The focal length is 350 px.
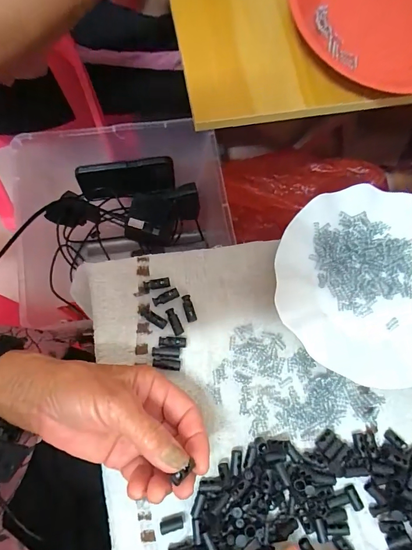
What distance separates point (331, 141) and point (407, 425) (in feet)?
1.79

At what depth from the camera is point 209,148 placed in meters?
0.60

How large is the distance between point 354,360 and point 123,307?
8.28 inches

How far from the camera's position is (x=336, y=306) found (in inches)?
12.88

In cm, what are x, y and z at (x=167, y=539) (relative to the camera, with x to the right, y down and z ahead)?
(-3.1, 21.3, 26.5)

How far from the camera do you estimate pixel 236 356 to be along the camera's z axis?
30.9cm

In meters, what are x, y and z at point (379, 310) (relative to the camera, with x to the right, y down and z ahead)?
(0.163, 0.035, 0.327)

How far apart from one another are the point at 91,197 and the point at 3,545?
1.714 ft

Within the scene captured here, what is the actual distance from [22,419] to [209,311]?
0.565 ft

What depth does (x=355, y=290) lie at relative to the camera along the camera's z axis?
0.33 meters

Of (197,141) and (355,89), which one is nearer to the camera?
(355,89)

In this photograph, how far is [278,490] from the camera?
26.9 cm

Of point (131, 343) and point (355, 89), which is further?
point (355, 89)

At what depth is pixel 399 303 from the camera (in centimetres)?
33.1

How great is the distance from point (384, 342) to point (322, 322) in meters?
0.06

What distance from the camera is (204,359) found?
306mm

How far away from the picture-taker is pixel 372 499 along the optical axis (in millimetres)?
282

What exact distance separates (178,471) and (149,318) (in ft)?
0.43

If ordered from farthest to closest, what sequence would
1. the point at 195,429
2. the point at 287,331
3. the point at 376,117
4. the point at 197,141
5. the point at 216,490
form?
the point at 376,117
the point at 197,141
the point at 287,331
the point at 216,490
the point at 195,429

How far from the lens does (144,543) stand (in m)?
0.26

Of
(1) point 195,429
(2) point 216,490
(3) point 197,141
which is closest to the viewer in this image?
(1) point 195,429

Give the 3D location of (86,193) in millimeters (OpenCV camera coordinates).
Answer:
(-213, -142, 640)

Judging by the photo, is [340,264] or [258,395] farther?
[340,264]
